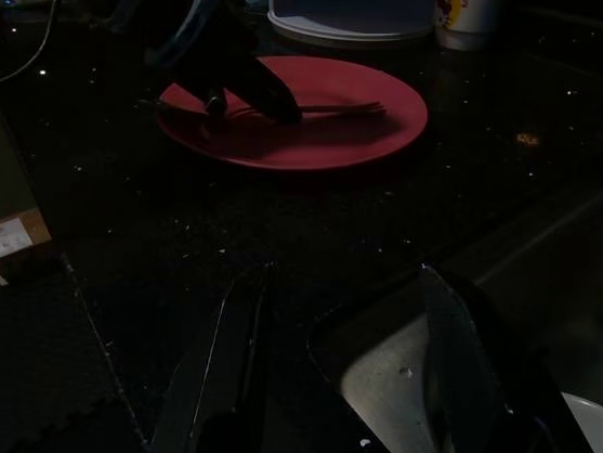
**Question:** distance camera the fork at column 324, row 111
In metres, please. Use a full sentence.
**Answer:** From the viewpoint of this photo, the fork at column 324, row 111 is 0.385 m away.

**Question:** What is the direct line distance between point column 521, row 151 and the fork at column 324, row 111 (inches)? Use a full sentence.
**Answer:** The vector from point column 521, row 151 to the fork at column 324, row 111 has a length of 6.6 in.

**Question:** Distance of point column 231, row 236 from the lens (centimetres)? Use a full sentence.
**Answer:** Point column 231, row 236 has a depth from the camera of 26.0 cm.

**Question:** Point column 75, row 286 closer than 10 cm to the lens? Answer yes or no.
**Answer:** no

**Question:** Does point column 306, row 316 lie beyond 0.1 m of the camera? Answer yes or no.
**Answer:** yes

